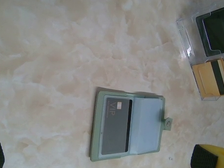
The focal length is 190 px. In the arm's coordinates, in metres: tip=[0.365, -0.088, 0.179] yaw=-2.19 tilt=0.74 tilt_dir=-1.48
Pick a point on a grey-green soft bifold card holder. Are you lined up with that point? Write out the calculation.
Grey-green soft bifold card holder: at (145, 125)
Going straight down, the gripper lands at: (18, 110)
Offset right in the picture ≈ 0.206 m
Offset up in the picture ≈ -0.039 m
Picture right, in the arm's axes = (cos(yaw), sin(yaw)) = (cos(-2.19), sin(-2.19)) = (-0.580, -0.814)
Picture up, in the arm's axes = (-sin(yaw), cos(yaw)) = (0.814, -0.580)
Move = offset right × picture right + offset up × picture up = 0.206 × (-0.580, -0.814) + (-0.039) × (0.814, -0.580) = (-0.151, -0.145) m
Target = tip + move = (0.365, -0.088) + (-0.151, -0.145) = (0.214, -0.233) m
Distance to move = √((-0.151)² + (-0.145)²) = 0.209 m
Lined up (within 0.02 m)? 0.209 ≥ 0.02, so no
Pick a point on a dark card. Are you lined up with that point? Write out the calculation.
Dark card: at (117, 125)
Going straight down, the gripper lands at: (18, 110)
Offset right in the picture ≈ 0.144 m
Offset up in the picture ≈ -0.032 m
Picture right, in the arm's axes = (cos(yaw), sin(yaw)) = (cos(-2.19), sin(-2.19)) = (-0.580, -0.814)
Picture up, in the arm's axes = (-sin(yaw), cos(yaw)) = (0.814, -0.580)
Move = offset right × picture right + offset up × picture up = 0.144 × (-0.580, -0.814) + (-0.032) × (0.814, -0.580) = (-0.110, -0.099) m
Target = tip + move = (0.365, -0.088) + (-0.110, -0.099) = (0.255, -0.187) m
Distance to move = √((-0.110)² + (-0.099)²) = 0.148 m
Lined up (within 0.02 m)? 0.148 ≥ 0.02, so no
